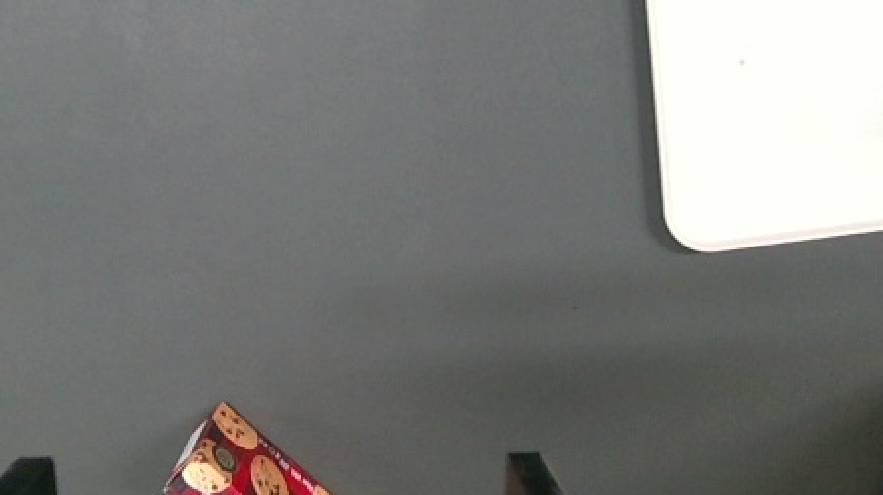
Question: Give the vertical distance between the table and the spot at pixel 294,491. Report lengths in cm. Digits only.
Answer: 2.7

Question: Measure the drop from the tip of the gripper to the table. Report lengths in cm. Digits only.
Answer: 43.5

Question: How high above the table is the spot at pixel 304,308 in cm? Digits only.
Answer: 0.0

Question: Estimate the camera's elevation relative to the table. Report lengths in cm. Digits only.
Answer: 58.8

